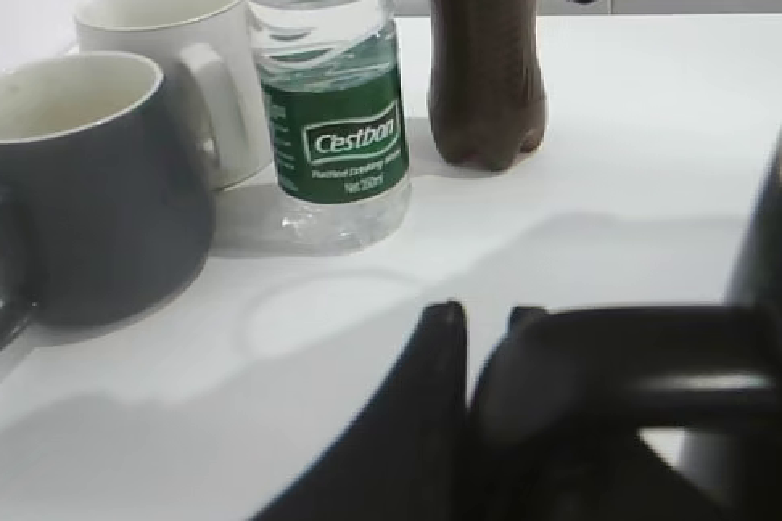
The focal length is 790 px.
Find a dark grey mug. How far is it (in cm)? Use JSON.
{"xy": [71, 193], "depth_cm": 27.9}
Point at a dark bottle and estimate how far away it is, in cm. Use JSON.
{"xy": [483, 65], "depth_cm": 37.0}
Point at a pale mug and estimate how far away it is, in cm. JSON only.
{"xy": [160, 49], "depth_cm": 35.0}
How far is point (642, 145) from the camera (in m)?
0.41
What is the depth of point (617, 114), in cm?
44.4
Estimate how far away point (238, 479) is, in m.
0.25
